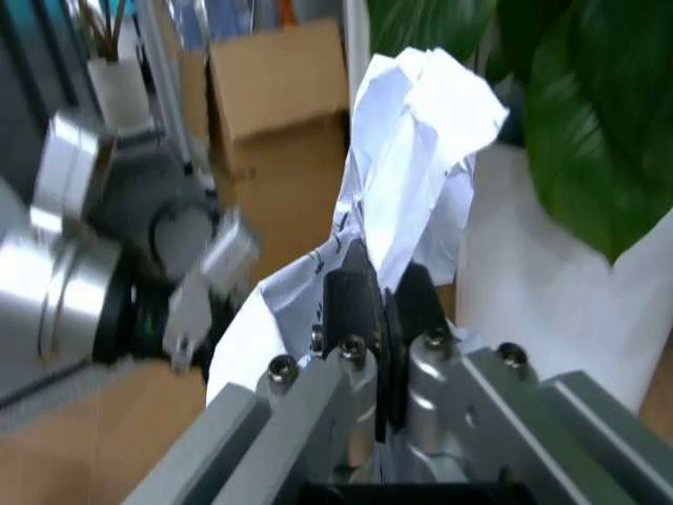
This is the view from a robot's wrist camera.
### Depth of the spot at (660,375) from the viewer?
0.688 m, roughly.

### Distance of the spot at (624,285) from the lens?
Looks like 0.476 m.

### Who's farther from the camera here, the spot at (578,190) or the spot at (99,336)?
The spot at (578,190) is more distant.

### Please estimate how far the spot at (539,324) lies from the spot at (578,190).
About 0.225 m, straight-line.

### Distance from the spot at (645,408) to the spot at (624,285)?
That's roughly 0.315 m.

